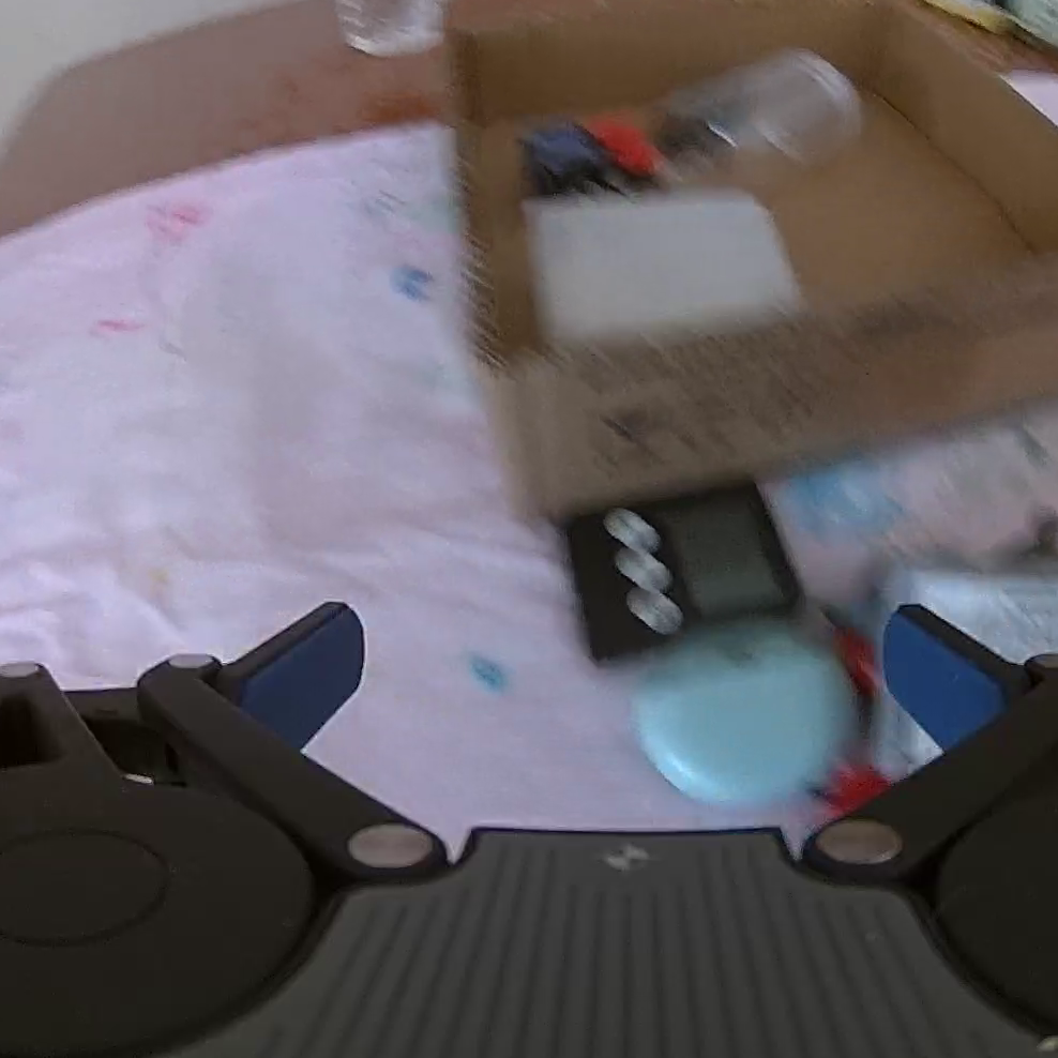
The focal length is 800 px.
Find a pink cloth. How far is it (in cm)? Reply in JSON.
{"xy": [191, 410], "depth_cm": 27.9}
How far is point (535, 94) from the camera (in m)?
0.389
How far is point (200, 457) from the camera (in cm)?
26.5
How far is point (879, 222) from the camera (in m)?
0.346
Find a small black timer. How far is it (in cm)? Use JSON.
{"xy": [661, 570], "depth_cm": 23.9}
